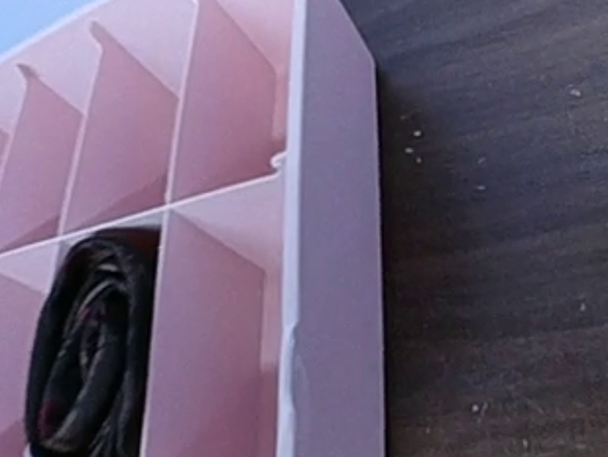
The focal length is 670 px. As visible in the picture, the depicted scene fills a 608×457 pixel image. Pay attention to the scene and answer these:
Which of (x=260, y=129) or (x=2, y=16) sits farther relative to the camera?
(x=2, y=16)

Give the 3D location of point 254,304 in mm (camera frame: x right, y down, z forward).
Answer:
(-19, 30, 262)

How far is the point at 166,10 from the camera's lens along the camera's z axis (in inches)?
11.99

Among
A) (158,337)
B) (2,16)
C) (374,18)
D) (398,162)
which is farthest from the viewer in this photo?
(2,16)

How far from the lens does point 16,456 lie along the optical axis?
0.269 meters

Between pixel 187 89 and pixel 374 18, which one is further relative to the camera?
pixel 374 18

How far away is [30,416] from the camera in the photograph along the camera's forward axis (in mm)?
224

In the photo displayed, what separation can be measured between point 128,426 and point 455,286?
0.418 ft

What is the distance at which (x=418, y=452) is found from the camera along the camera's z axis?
225 millimetres

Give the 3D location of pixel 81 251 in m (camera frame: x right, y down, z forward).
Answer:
(-0.085, 0.008, 0.247)

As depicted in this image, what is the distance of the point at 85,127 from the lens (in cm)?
29.1

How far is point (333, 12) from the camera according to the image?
0.255 meters

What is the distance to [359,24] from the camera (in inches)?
12.84

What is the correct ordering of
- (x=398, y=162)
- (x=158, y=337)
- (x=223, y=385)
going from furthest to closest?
(x=398, y=162), (x=223, y=385), (x=158, y=337)

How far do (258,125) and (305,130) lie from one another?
10.1 cm

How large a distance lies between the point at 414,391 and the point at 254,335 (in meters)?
0.066

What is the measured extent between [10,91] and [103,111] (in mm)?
94

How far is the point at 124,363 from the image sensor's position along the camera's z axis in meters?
0.221

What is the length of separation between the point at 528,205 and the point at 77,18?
0.231m

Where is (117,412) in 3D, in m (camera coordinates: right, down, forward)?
(-0.062, 0.061, 0.210)

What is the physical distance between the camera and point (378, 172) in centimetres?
27.8

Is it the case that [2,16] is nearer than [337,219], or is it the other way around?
[337,219]

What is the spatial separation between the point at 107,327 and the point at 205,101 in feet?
0.337
